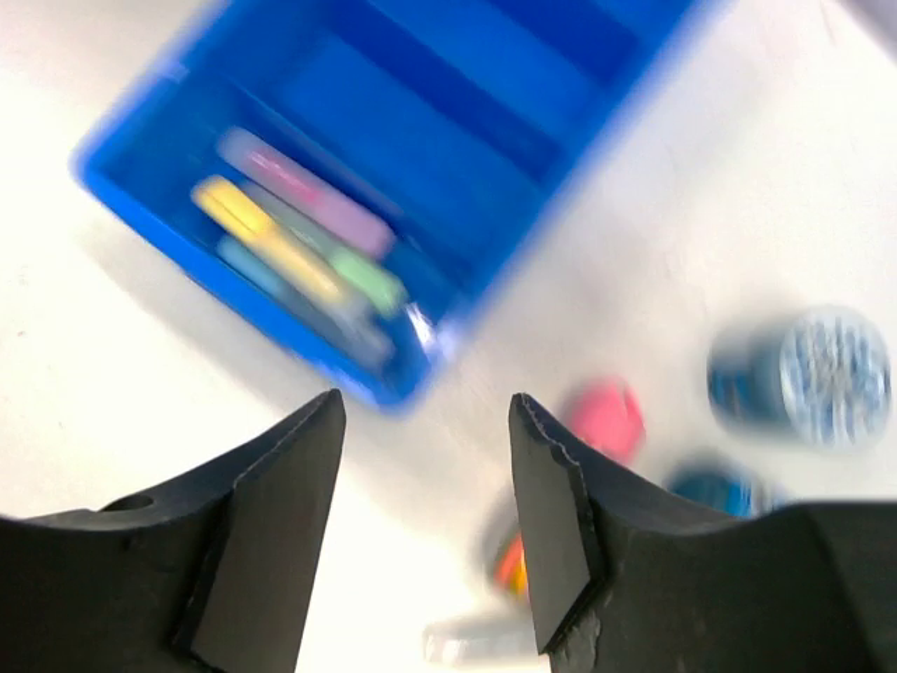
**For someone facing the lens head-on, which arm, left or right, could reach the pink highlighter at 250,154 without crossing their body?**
Right.

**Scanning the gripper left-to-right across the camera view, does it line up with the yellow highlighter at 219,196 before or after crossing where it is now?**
Before.

